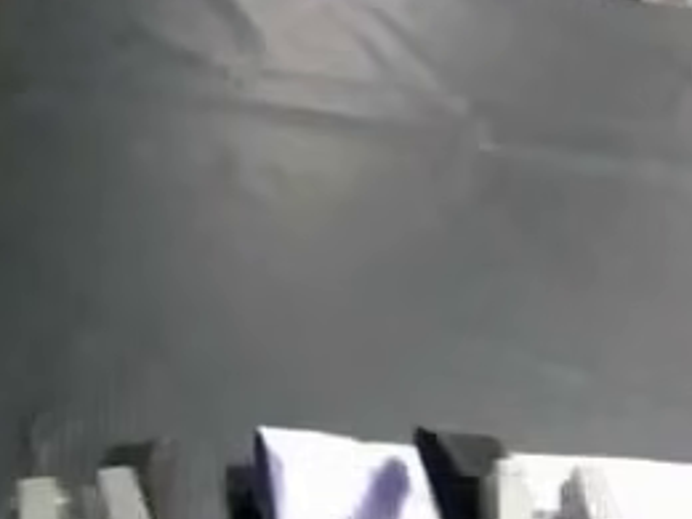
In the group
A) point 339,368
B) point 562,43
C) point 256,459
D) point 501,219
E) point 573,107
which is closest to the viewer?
point 256,459

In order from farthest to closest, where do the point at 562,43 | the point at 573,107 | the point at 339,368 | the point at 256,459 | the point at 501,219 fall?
the point at 562,43
the point at 573,107
the point at 501,219
the point at 339,368
the point at 256,459

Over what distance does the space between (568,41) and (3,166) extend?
13.23 inches

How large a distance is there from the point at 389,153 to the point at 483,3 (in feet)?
0.62

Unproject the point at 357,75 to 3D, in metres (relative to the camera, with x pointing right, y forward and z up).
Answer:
(0.005, 0.421, 0.088)

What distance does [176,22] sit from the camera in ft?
1.36

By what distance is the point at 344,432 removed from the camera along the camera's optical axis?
10.33 inches

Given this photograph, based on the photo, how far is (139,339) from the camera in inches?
10.51

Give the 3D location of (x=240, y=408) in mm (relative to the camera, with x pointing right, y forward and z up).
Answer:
(-31, 257, -44)

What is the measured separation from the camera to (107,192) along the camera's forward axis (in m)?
0.31

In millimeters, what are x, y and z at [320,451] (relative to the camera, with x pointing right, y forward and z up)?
(-8, 255, -55)

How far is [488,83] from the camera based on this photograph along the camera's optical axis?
45.0 centimetres

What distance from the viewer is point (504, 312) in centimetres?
32.1

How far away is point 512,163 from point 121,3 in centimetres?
20.2

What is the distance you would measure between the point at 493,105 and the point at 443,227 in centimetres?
11.0

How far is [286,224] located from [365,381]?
0.07m

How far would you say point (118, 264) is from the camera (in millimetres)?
288

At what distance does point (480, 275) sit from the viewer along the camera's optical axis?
0.33 m

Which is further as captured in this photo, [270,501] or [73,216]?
[73,216]

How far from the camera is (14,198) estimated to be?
299 millimetres

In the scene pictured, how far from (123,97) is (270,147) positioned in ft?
0.21

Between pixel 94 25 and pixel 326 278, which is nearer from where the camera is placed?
pixel 326 278

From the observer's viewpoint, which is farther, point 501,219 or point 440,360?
point 501,219
